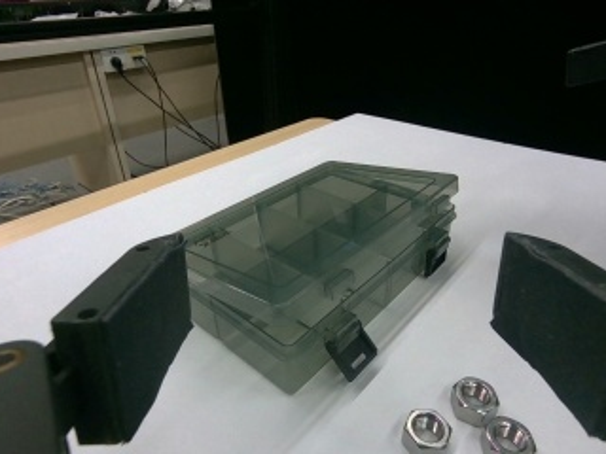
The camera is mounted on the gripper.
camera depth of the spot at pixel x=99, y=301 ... 0.070 metres
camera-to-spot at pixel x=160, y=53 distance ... 1.663 metres
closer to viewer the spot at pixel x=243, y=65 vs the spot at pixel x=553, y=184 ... the spot at pixel x=553, y=184
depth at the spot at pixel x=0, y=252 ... 0.361 metres
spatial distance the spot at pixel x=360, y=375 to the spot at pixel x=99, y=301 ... 0.195 metres
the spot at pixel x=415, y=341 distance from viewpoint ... 0.259 metres
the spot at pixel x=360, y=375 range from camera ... 0.237 metres
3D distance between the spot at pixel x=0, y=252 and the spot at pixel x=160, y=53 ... 1.521 metres
